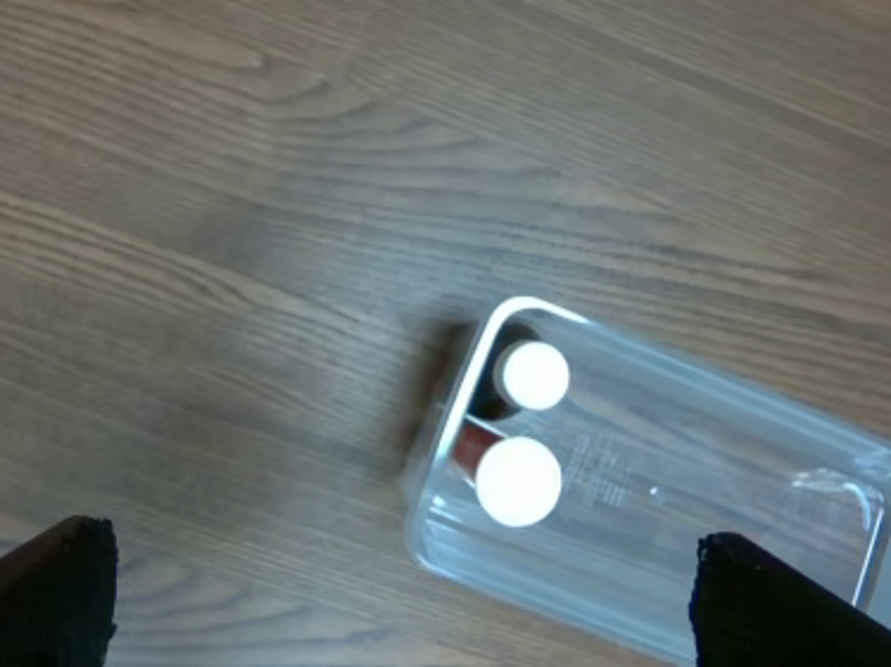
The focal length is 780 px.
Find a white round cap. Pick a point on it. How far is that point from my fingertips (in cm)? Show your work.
Where the fingertips would meet: pixel (396, 563), depth ≈ 9.5 cm
White round cap: pixel (519, 478), depth ≈ 30.2 cm
Ahead = object depth - fingertip depth = 30.2 - 9.5 = 20.7 cm
Right of the fingertips ≈ 4.6 cm
Down from the fingertips ≈ 4.0 cm
Straight-line distance = sqrt(ahead^2 + right^2 + down^2) = sqrt(20.7^2 + 4.6^2 + 4.0^2) = 21.6 cm
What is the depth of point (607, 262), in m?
0.462
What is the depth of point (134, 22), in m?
0.426
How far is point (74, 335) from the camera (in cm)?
41.2
